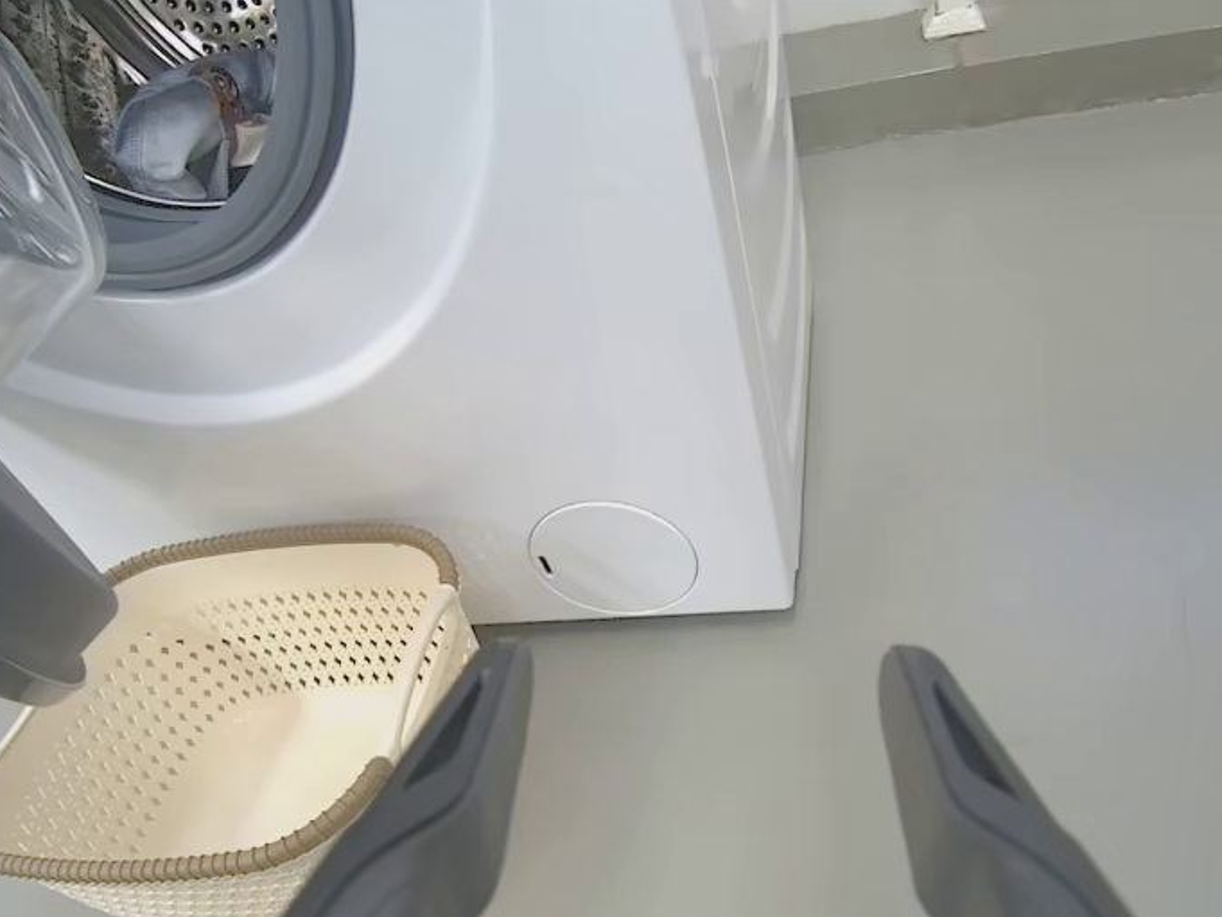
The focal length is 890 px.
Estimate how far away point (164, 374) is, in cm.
50.2
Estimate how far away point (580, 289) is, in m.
0.413
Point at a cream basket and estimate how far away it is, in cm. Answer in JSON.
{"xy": [164, 797], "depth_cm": 59.2}
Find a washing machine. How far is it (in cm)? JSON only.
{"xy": [562, 343], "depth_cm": 43.6}
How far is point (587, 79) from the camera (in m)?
0.344
